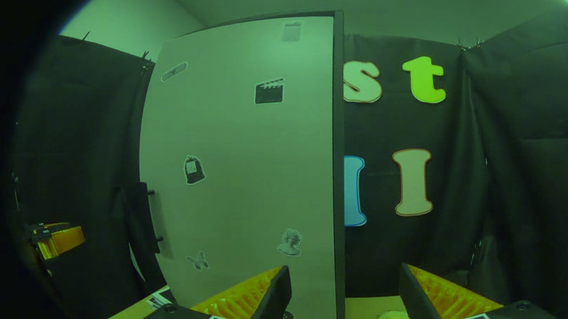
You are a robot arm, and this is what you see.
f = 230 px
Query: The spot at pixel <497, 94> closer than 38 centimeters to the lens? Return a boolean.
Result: false
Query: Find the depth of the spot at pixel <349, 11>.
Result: 90.7 centimeters
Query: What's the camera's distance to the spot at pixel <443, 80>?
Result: 76.0 centimeters
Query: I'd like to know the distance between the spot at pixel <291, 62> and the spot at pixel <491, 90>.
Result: 81.8 centimeters
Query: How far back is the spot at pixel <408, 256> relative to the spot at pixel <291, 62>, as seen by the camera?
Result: 40.5 centimeters
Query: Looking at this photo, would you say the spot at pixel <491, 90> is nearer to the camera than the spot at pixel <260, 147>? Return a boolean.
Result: false
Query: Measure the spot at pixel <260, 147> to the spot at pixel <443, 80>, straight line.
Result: 92.7 centimeters
